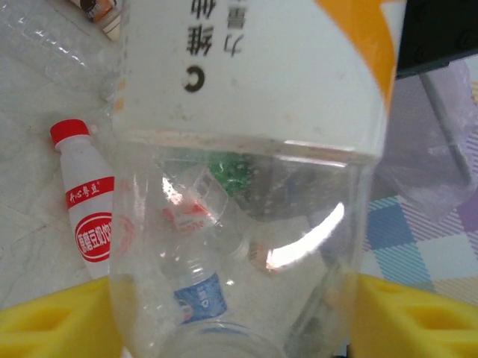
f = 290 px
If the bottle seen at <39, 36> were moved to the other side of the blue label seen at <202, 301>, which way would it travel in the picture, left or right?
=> right
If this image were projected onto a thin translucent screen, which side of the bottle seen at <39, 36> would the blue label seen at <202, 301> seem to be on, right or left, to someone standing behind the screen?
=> left
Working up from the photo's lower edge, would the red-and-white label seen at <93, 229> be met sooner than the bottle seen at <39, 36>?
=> yes
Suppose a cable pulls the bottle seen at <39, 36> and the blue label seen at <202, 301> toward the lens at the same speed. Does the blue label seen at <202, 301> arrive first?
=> yes
